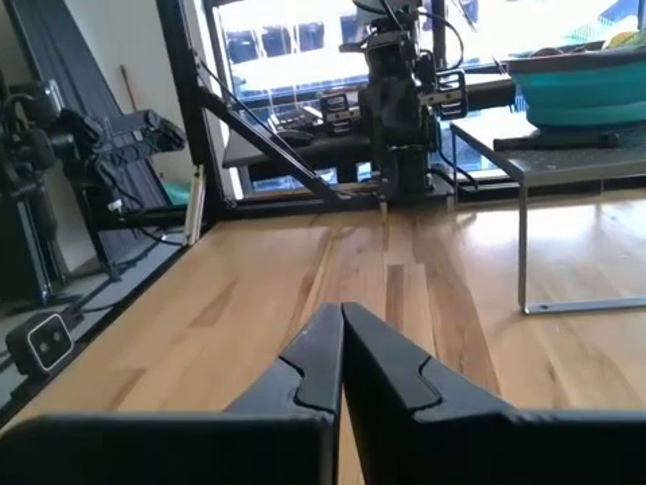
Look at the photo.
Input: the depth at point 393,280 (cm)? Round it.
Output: 51 centimeters
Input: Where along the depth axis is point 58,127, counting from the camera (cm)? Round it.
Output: 77 centimeters
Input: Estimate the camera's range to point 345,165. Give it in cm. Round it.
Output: 107 centimeters
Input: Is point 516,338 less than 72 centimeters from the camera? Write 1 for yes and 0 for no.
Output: 1
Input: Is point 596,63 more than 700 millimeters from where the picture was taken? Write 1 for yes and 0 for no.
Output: 0
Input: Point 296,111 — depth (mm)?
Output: 1412 millimeters
